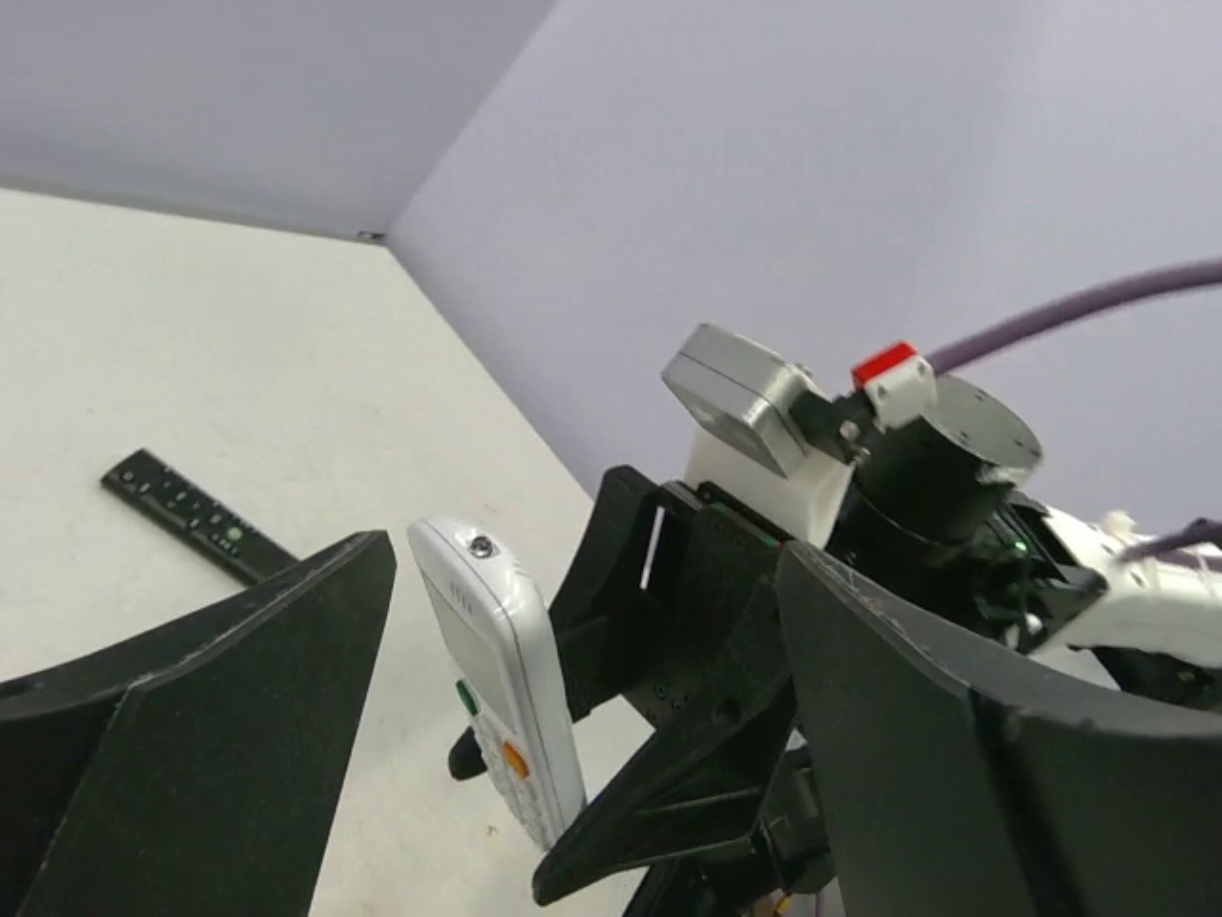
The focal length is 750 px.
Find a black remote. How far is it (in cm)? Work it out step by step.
Position in the image: (142, 478)
Endpoints: (184, 541), (213, 498)
Size in the image = √((213 - 184)² + (541 - 498)²) = 52 px
Real size ≈ 3.4 cm
Distance = focal length × real size / size in the image = 750 × 3.4 / 52 = 49.0 cm
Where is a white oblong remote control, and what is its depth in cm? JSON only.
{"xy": [489, 610], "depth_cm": 16.9}
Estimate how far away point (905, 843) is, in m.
0.085
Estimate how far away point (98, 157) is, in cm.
63.3
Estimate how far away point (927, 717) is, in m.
0.080
